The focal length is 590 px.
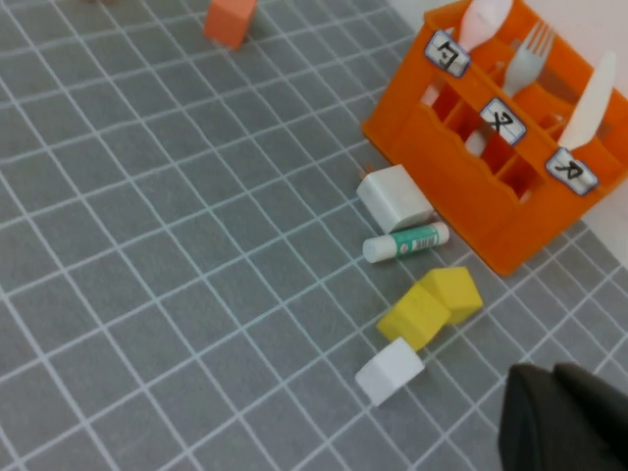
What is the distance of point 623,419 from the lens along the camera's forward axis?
0.303 ft

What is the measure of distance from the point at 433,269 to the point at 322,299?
90mm

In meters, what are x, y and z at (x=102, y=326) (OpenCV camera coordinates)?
(-0.134, 0.049, 0.383)

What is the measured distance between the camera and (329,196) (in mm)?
510

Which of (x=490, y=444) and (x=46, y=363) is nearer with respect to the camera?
(x=46, y=363)

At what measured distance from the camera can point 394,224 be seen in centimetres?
49.8

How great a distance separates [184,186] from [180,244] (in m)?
0.054

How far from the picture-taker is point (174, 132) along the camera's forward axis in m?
0.486

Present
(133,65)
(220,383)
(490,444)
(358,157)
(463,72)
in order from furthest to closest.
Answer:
1. (358,157)
2. (133,65)
3. (463,72)
4. (490,444)
5. (220,383)

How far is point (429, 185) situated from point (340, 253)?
0.420ft

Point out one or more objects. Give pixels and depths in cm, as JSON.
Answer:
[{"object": "white cube", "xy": [391, 371], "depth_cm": 40.0}]

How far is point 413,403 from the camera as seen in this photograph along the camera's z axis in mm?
433

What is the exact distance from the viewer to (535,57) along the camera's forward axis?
0.496 metres

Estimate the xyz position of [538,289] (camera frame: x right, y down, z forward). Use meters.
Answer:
(0.204, 0.037, 0.541)

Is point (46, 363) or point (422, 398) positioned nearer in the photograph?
point (46, 363)

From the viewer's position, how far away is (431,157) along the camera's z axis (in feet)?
1.762

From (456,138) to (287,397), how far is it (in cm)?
26.1

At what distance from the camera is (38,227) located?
404 mm
